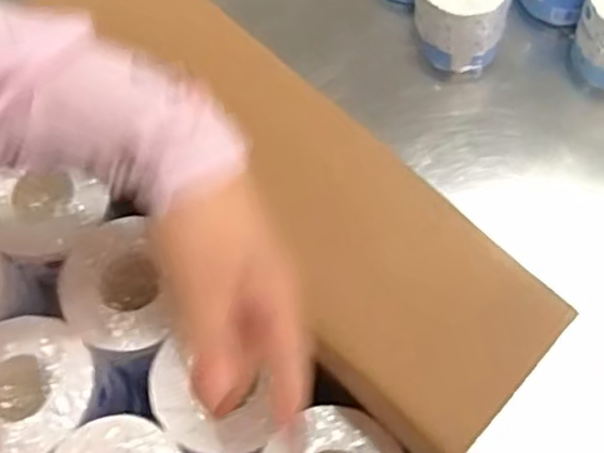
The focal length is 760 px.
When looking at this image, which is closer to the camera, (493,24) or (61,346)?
(61,346)

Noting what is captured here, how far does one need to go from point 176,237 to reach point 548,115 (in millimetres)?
624

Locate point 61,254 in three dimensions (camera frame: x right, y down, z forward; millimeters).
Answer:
(-173, 20, 578)

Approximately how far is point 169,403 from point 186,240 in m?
0.21

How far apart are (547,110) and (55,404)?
23.71 inches

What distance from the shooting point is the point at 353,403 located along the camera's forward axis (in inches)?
19.96

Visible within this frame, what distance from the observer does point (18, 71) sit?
34.2cm

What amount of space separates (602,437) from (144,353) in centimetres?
49.3

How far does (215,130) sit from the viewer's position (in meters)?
0.35

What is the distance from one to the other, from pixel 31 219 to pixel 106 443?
0.18m

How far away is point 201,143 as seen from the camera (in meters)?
0.34

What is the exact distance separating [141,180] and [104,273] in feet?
0.79

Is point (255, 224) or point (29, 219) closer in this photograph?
point (255, 224)

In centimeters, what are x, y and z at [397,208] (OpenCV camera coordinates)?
(5.2, -1.0, 41.6)

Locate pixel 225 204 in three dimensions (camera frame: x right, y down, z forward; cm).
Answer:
(-3.4, -1.0, 34.9)

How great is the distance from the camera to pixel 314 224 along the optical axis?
0.43 m

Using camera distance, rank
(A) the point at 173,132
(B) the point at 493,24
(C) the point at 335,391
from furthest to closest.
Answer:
(B) the point at 493,24 > (C) the point at 335,391 > (A) the point at 173,132

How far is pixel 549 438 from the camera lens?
79.7 cm

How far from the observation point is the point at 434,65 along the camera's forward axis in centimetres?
84.1

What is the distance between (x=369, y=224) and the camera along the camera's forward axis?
0.42m

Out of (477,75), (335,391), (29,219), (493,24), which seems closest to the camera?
(335,391)

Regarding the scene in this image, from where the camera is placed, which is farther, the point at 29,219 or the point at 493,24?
the point at 493,24

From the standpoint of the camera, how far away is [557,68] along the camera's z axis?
84.9cm
